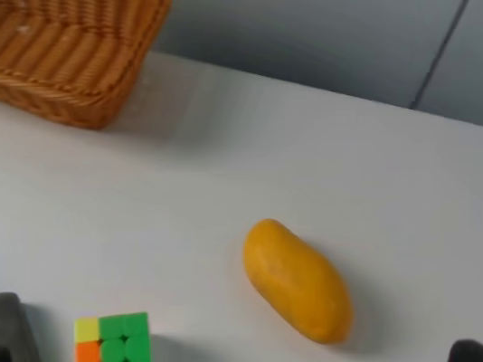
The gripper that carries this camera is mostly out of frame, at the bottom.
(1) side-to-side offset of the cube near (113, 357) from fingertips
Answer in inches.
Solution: 2.7 in left
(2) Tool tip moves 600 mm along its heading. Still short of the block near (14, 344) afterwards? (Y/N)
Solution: N
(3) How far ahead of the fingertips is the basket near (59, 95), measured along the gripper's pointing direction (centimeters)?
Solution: 38.4 cm
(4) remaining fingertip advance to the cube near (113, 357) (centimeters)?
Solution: 23.0 cm
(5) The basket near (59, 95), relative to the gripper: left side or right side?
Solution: Left
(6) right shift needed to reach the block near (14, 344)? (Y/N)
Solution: N
